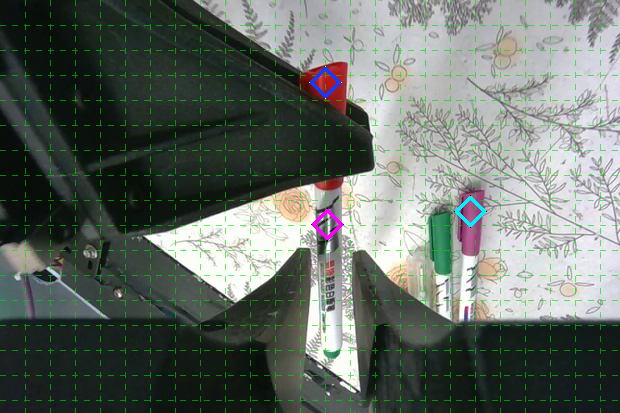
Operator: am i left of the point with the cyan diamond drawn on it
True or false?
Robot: True.
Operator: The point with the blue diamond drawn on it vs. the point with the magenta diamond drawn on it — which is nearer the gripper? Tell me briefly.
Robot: The point with the magenta diamond drawn on it is the closer one.
